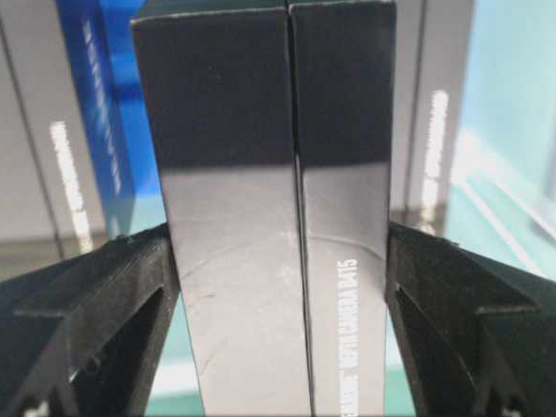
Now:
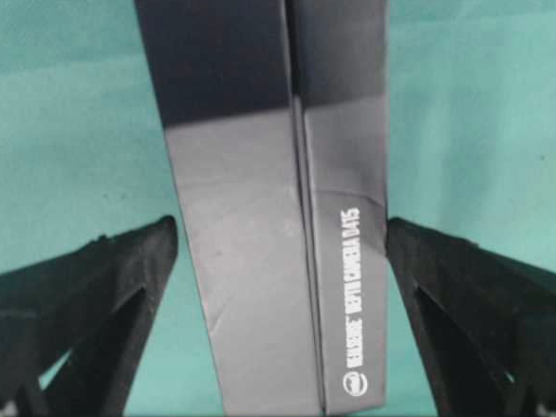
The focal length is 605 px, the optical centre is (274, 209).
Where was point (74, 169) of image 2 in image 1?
hidden
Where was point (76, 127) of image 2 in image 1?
hidden
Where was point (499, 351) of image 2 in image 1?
on the gripper
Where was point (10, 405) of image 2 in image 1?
on the gripper
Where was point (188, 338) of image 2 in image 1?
out of view
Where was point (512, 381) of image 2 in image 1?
on the gripper
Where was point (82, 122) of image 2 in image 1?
hidden
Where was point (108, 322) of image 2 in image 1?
on the gripper
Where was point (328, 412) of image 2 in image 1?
out of view
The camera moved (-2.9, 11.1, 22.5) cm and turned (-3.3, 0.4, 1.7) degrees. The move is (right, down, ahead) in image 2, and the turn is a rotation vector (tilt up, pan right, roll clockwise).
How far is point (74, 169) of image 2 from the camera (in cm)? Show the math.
Same point in image 1: hidden, so can't triangulate
Depth by eye ≈ 23.1 cm
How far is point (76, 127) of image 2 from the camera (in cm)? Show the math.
Same point in image 1: hidden, so can't triangulate
Depth by eye ≈ 22.2 cm
